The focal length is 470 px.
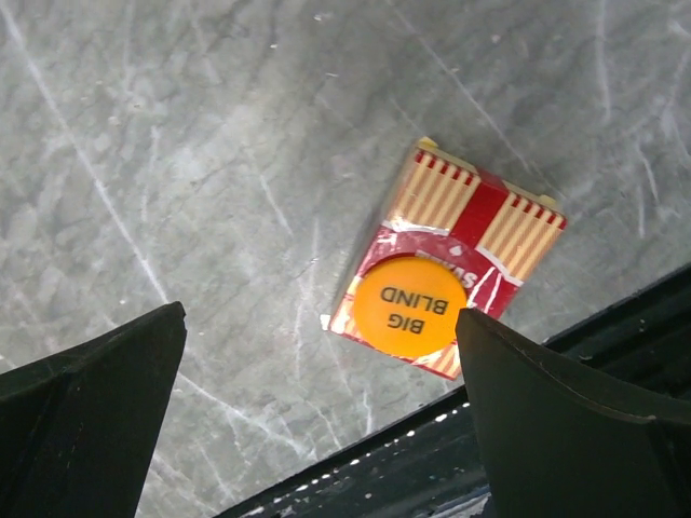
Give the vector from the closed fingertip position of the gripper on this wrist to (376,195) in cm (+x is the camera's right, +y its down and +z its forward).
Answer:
(2.2, -4.6, 5.6)

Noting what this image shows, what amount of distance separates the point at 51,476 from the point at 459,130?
0.567 ft

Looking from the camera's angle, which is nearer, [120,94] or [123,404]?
[123,404]

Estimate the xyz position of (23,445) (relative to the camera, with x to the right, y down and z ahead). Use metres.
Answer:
(-0.052, 0.030, 0.073)

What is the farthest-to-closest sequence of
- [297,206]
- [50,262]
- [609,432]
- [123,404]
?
[50,262] → [297,206] → [123,404] → [609,432]

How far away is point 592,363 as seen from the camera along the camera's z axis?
23.1 cm

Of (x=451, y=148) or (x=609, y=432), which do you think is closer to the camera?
(x=609, y=432)

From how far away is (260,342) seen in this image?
24.7 centimetres

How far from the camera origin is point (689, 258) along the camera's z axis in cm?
20.6

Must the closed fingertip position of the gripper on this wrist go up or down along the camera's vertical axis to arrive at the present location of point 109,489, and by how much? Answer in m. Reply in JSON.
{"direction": "down", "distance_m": 0.033}

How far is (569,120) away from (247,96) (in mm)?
129

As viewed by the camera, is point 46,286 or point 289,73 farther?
point 46,286

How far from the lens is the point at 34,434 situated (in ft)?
0.248

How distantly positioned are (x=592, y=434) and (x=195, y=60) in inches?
7.29

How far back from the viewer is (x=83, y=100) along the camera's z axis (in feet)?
0.649

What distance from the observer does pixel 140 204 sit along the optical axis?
8.55 inches

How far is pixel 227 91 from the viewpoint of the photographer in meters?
0.191

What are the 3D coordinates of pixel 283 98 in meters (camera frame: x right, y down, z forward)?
(-0.026, -0.066, 0.191)

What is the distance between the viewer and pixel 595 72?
0.177 meters

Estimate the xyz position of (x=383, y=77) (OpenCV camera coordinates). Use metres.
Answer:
(0.015, -0.072, 0.184)

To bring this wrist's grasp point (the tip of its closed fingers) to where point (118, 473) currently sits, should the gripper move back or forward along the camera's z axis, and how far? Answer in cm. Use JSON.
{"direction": "back", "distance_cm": 4.4}

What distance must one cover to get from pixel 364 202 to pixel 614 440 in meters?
0.153

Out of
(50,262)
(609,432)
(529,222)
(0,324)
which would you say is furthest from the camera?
(0,324)

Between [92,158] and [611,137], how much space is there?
0.222 meters

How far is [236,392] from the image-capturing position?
0.264 meters

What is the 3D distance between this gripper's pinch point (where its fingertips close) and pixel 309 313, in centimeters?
8.8

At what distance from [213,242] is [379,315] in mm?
87
